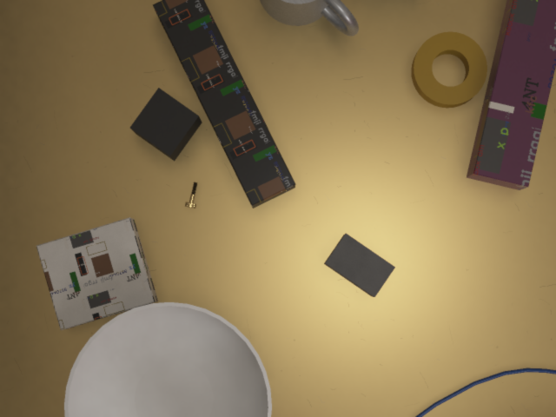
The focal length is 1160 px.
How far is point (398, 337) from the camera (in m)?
1.003
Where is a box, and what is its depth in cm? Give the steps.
Pixel: (225, 99)
Endpoints: (202, 107), (246, 85)
Size in pixels = √((246 − 202)² + (107 − 85)²) = 49 px
Real size ≈ 4.1 cm
Distance from the camera = focal length × real size / size in pixels = 1160 × 4.1 / 49 = 97.1 cm
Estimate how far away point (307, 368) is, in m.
1.001
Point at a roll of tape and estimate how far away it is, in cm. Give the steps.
Pixel: (456, 49)
Endpoints: (421, 97), (476, 43)
Size in pixels = √((476 − 421)² + (97 − 43)²) = 77 px
Real size ≈ 6.6 cm
Distance from the camera = focal length × real size / size in pixels = 1160 × 6.6 / 77 = 99.4 cm
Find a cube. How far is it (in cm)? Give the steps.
Pixel: (166, 124)
Endpoints: (143, 108), (189, 140)
Size in pixels = √((189 − 143)² + (140 − 108)²) = 56 px
Real size ≈ 4.8 cm
Distance from the camera = focal length × real size / size in pixels = 1160 × 4.8 / 56 = 99.4 cm
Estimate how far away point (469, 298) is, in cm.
100.5
